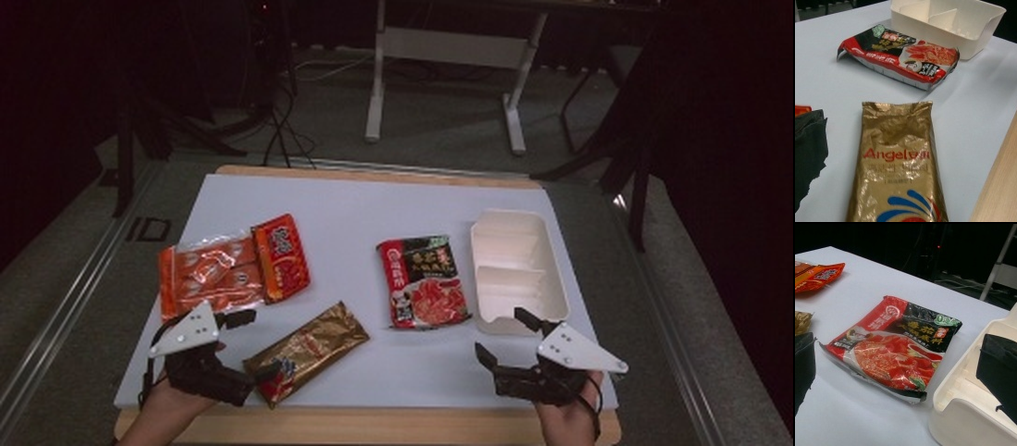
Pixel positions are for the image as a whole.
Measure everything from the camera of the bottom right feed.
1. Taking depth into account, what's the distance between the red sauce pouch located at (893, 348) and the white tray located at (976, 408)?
About 13.4 centimetres.
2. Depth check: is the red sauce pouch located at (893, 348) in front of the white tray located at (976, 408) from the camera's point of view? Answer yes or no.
No.
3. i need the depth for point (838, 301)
About 40.8 centimetres.
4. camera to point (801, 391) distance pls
About 7.4 centimetres.
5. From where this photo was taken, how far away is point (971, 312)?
About 45.6 centimetres.
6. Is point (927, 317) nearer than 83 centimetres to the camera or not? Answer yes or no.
Yes.
